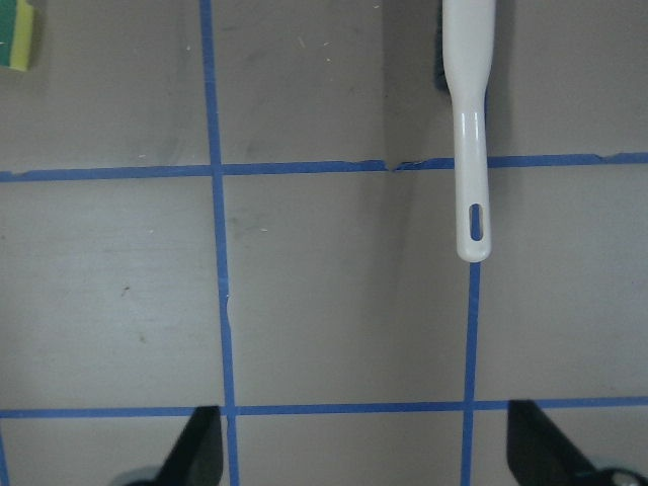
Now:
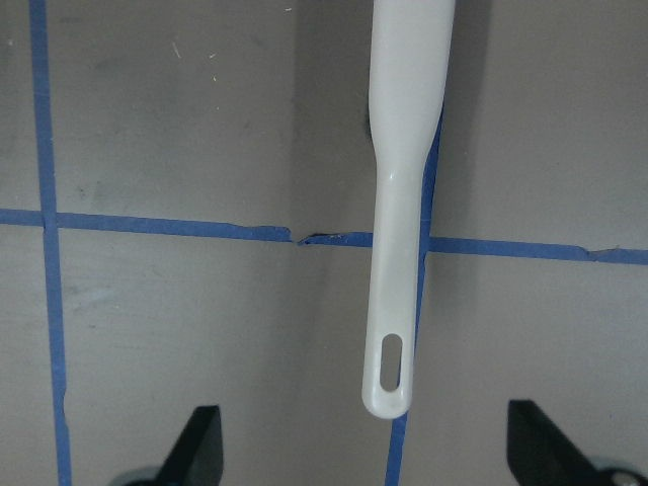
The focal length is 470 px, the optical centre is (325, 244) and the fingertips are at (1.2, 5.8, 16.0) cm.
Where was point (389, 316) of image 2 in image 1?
[472, 193]
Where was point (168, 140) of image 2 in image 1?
[297, 105]
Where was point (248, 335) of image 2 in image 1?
[359, 242]
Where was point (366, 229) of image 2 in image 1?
[439, 155]
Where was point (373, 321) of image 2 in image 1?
[460, 199]
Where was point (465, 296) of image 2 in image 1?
[514, 197]
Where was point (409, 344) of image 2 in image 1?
[487, 210]
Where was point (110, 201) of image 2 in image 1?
[259, 153]
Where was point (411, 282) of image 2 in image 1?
[484, 172]
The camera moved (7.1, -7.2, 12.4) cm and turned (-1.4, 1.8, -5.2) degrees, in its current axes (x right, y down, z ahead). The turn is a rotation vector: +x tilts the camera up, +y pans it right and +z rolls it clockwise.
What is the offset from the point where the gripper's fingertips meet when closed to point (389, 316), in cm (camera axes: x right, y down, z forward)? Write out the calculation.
Match in image 1: (472, 193)
Lens distortion: small
Without the rotation = (472, 193) rotated by (1.4, -1.8, 5.2) degrees = (461, 195)
Shift in y = 195 − 316 = -121 px
Pixels from centre = 195 − 244 = -49 px
Depth = (focal length × move down − pixels from centre × move ahead) / shift = (470 × (-7.2) − (-49) × 12.4) / (-121) = (-3384 − (-607.6)) / (-121) = -2776.4 / (-121) = 22.9 cm
Right of the camera = (x − centre x) × depth / focal length = (389 − 325) × 22.9 / 470 = 3.1 cm
Down from the camera = (y − centre y) × depth / focal length = (316 − 244) × 22.9 / 470 = 3.5 cm
From the fingertips = (right, down, depth) − fingertips = (3.1, 3.5, 22.9) − (1.2, 5.8, 16.0) = (1.9, -2.3, 6.9) cm
Between the fingers? no
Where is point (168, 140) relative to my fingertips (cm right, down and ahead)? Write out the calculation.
Match in image 1: (297, 105)
Lens distortion: small
Without the rotation = (297, 105) rotated by (1.4, -1.8, 5.2) degrees = (295, 89)
Shift in x = 295 − 168 = 127 px
Pixels from centre = 295 − 325 = -30 px
Depth = (focal length × move right − pixels from centre × move ahead) / shift = (470 × 7.1 − (-30) × 12.4) / 127 = (3337 − (-372)) / 127 = 3709 / 127 = 29.2 cm
Right of the camera = (x − centre x) × depth / focal length = (168 − 325) × 29.2 / 470 = -9.8 cm
Down from the camera = (y − centre y) × depth / focal length = (140 − 244) × 29.2 / 470 = -6.5 cm
From the fingertips = (right, down, depth) − fingertips = (-9.8, -6.5, 29.2) − (1.2, 5.8, 16.0) = (-11.0, -12.3, 13.2) cm
Between the fingers? no
